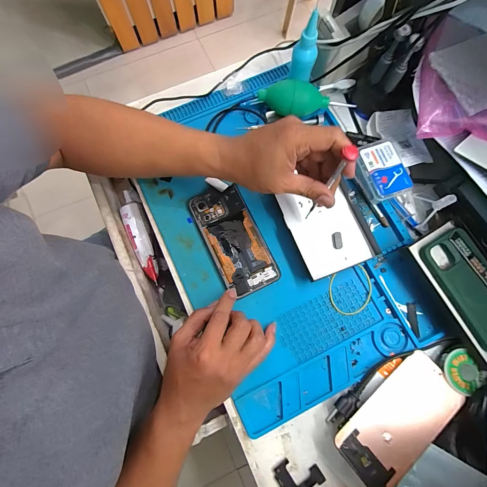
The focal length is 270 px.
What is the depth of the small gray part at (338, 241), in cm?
37.6
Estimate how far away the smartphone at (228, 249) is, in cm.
38.8
